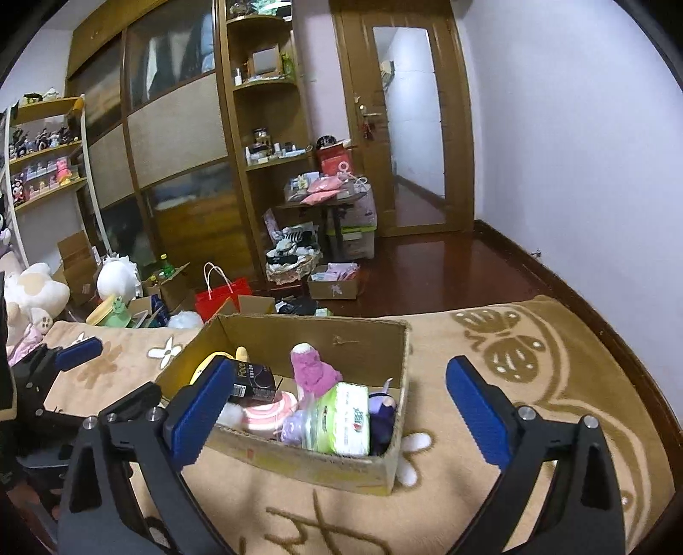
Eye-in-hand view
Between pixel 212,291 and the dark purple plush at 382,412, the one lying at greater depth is pixel 212,291.
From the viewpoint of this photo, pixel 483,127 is 1.462 m away.
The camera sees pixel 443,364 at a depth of 0.320 m.
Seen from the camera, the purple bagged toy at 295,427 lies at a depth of 0.194 m.
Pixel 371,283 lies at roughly 1.462 m from the camera.
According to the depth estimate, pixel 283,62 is 1.036 m from the camera.
